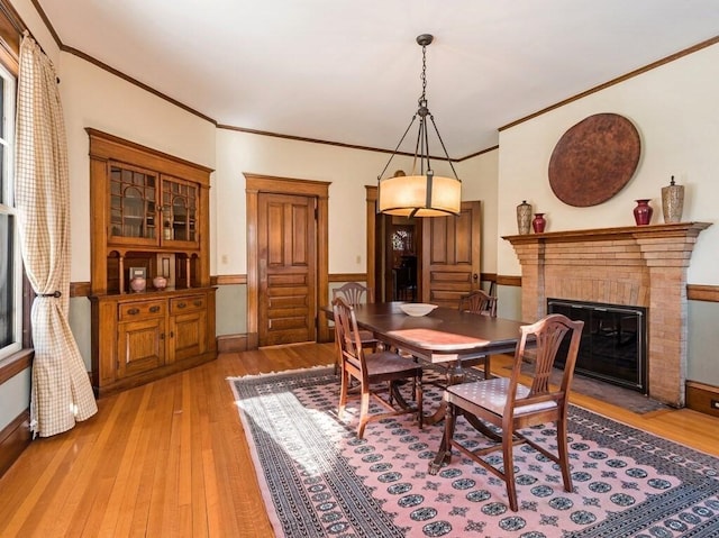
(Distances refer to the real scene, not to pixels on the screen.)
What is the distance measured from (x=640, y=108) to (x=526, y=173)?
1.26 m

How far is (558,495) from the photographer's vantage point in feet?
6.37

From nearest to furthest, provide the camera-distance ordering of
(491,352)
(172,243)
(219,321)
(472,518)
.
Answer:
1. (472,518)
2. (491,352)
3. (172,243)
4. (219,321)

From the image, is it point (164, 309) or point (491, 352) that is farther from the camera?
point (164, 309)

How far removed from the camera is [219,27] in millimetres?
2783

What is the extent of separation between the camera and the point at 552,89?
12.5ft

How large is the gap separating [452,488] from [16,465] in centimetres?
244

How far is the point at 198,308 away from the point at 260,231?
1316 mm

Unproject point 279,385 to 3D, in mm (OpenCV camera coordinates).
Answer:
(-752, 1093, 3631)

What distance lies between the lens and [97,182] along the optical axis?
10.9ft

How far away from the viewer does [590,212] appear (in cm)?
384

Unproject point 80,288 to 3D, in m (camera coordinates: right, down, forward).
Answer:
(-2.30, 0.16, 3.20)

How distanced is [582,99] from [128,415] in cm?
495

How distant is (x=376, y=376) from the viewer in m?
2.61

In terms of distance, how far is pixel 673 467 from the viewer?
2197 mm

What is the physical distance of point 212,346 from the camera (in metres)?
4.58

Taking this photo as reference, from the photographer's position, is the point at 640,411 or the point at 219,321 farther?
the point at 219,321

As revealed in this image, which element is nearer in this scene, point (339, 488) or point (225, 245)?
point (339, 488)

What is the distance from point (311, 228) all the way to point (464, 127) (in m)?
2.40

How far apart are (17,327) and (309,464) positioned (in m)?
2.11

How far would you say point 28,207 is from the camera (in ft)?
7.91

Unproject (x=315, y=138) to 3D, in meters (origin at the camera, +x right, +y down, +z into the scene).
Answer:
(-0.61, -1.80, 5.36)

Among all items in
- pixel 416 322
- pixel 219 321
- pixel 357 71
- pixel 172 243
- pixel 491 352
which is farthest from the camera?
pixel 219 321
